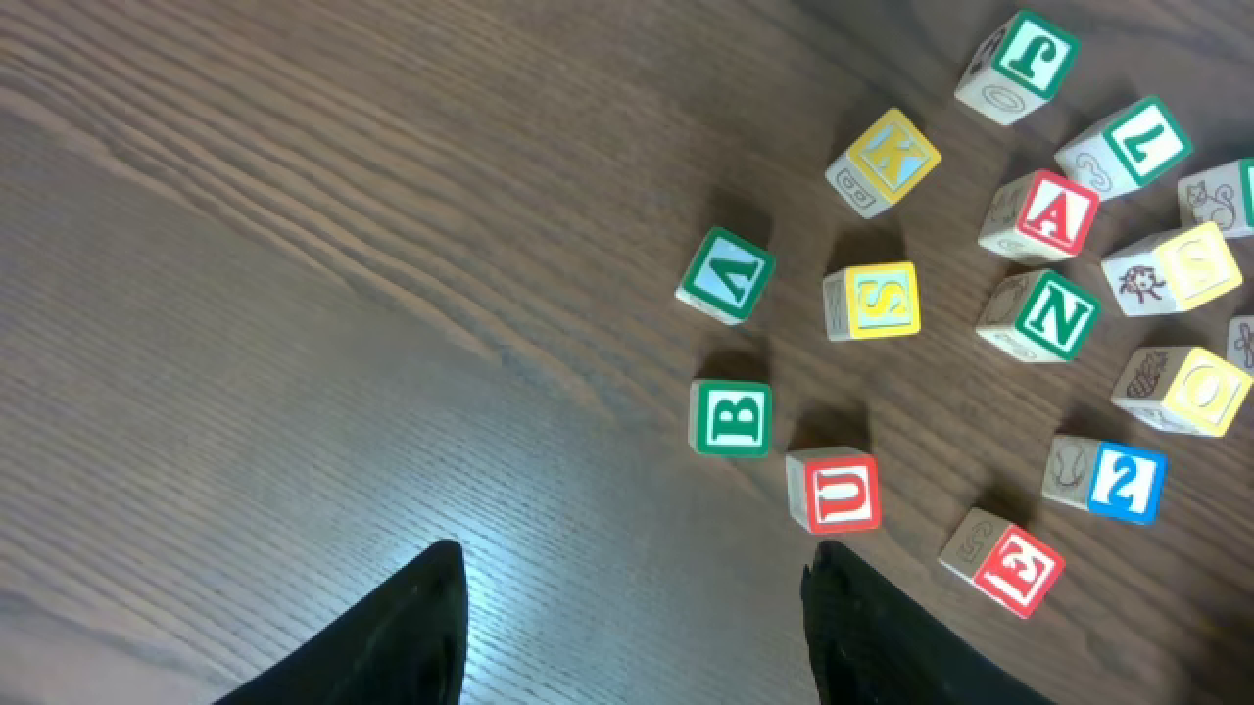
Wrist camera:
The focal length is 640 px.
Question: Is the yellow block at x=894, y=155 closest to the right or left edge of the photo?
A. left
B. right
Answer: B. right

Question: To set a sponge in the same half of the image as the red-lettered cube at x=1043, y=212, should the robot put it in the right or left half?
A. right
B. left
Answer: A. right

